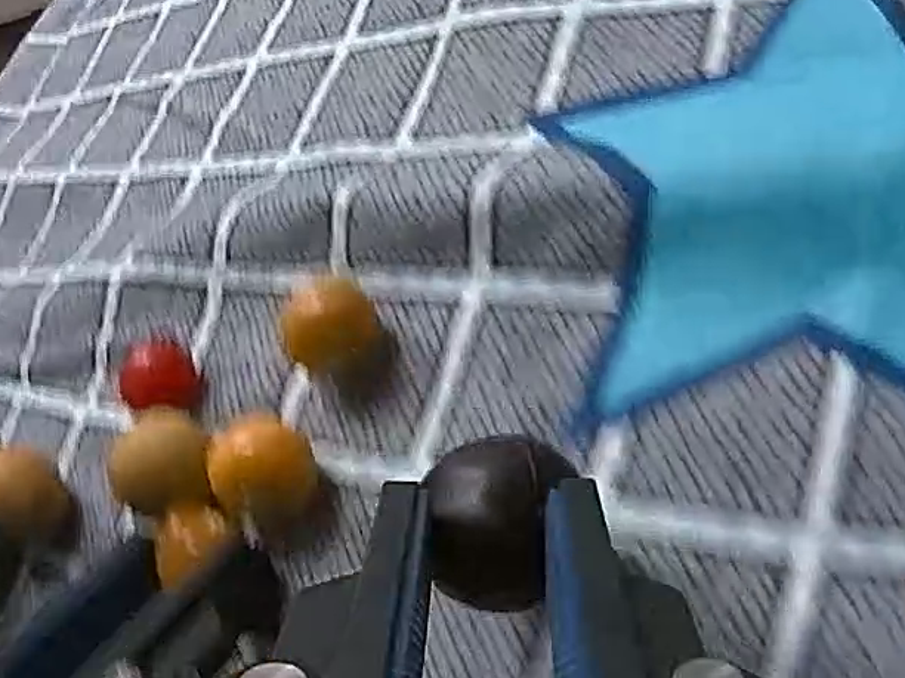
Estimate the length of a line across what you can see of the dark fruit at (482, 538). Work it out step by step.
Actual span ≈ 2.6 cm
Edges: (465, 602), (512, 436)
Apparent span = √((512 - 465)² + (602 - 436)²) = 173 px
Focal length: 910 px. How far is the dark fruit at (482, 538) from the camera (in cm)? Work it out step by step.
Distance = focal length · actual span / apparent span = 910 · 2.6 / 173 = 13.7 cm
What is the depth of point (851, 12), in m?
0.18
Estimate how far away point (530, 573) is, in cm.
12.9
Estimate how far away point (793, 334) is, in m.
0.15
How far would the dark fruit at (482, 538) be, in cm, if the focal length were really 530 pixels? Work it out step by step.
Distance = focal length · actual span / apparent span = 530 · 2.6 / 173 = 8.0 cm
